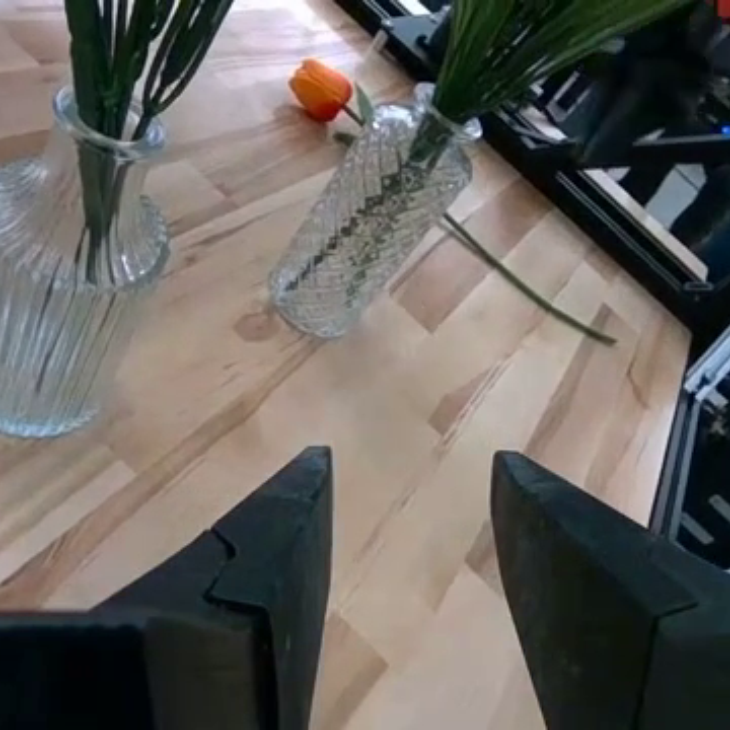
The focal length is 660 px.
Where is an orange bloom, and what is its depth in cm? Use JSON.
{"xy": [323, 90], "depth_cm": 47.4}
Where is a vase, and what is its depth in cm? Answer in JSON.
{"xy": [65, 244], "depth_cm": 19.1}
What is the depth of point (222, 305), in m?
0.334
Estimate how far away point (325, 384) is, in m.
0.339
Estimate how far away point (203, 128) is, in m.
0.414
